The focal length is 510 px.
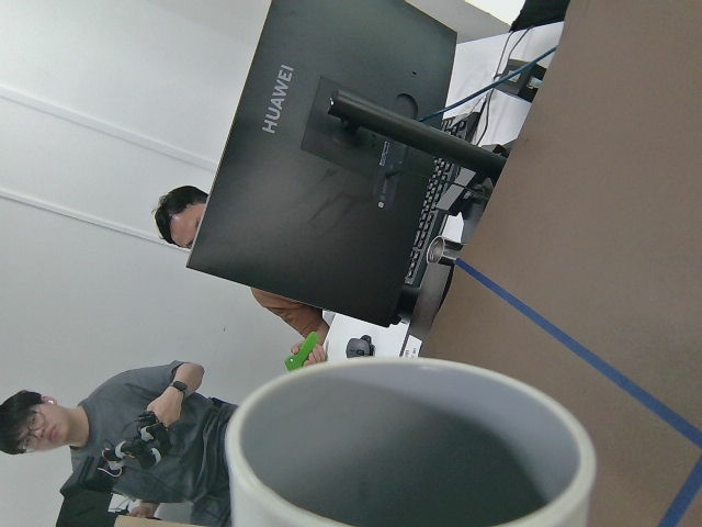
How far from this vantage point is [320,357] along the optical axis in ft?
4.610

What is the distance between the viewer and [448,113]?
1.122 m

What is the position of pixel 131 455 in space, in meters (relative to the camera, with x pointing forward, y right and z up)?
(1.358, -0.593, -0.518)

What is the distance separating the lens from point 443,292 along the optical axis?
79.9 centimetres

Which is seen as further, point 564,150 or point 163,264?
point 163,264

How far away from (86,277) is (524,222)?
7.774ft

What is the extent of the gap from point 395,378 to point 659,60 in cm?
49.4

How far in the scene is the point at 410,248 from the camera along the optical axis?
31.54 inches

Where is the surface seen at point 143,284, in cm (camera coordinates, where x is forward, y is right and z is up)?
(252.5, -104.1, -11.5)

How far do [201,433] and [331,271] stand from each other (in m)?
1.370

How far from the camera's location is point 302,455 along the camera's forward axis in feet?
0.489

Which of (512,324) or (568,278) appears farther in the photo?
(512,324)

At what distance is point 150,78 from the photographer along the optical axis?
7.491ft

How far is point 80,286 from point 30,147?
2.187 ft

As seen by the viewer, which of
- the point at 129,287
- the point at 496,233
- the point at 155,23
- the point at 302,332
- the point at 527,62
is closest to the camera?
the point at 496,233

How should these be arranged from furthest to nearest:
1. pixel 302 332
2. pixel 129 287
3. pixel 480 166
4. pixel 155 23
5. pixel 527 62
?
pixel 129 287, pixel 155 23, pixel 302 332, pixel 527 62, pixel 480 166

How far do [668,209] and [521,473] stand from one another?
38.0 centimetres

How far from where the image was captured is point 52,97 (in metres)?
2.209

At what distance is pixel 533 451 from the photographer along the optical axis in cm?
13.7

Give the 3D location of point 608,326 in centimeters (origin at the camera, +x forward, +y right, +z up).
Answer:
(45.3, 22.9, -5.8)

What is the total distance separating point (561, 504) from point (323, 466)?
0.074 meters

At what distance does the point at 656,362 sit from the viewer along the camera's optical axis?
1.311 feet

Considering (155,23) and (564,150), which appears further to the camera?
(155,23)
